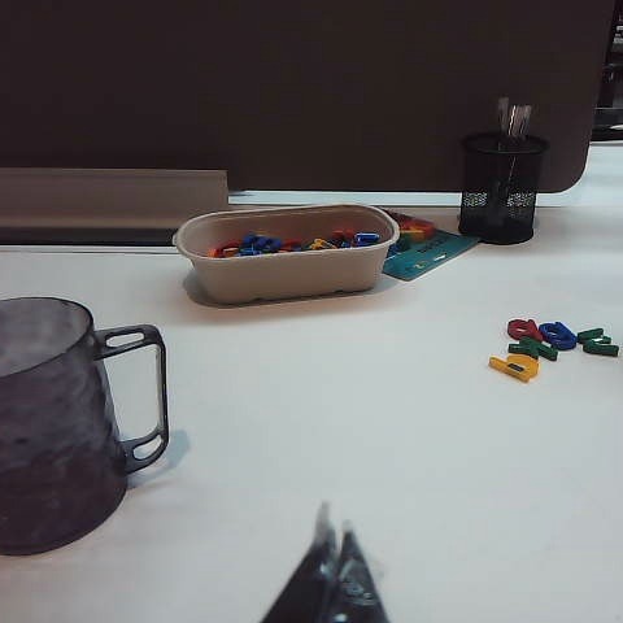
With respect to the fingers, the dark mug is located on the left.
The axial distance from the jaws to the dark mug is 12 cm.
